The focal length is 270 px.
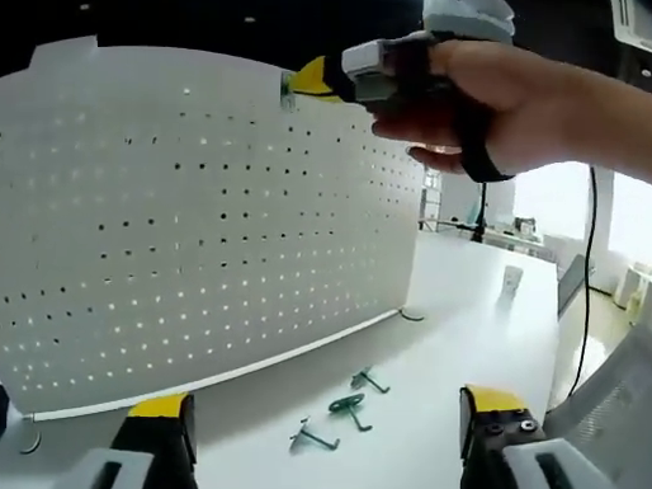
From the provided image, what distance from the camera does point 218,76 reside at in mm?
224

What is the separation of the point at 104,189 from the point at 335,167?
0.923 feet

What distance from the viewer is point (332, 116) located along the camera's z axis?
334 millimetres

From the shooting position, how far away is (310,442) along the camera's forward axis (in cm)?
21.6

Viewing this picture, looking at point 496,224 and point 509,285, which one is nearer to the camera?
point 509,285

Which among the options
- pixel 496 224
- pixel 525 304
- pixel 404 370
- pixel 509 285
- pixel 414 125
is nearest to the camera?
pixel 414 125

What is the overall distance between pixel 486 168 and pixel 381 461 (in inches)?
10.64

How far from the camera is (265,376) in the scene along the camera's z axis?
1.045ft

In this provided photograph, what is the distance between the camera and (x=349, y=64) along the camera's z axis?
159mm

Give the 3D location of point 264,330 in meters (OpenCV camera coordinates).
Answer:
(-0.080, 0.111, 0.330)

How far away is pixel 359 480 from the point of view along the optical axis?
0.560 ft

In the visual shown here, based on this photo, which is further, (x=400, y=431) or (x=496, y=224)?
(x=496, y=224)

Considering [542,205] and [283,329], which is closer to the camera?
[283,329]

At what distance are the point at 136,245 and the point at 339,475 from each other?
28.7cm

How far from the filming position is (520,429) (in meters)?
0.055

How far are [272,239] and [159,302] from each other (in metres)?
0.149

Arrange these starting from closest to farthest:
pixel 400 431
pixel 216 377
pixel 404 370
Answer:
pixel 400 431 → pixel 216 377 → pixel 404 370

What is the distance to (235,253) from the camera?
284 mm

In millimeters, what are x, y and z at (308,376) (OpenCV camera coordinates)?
(-23, 175, 327)

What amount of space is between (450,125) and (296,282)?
0.263 m

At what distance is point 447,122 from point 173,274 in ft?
0.923

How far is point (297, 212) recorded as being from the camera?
0.330 metres

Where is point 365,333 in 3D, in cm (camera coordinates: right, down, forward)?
(7.1, 15.7, 45.5)
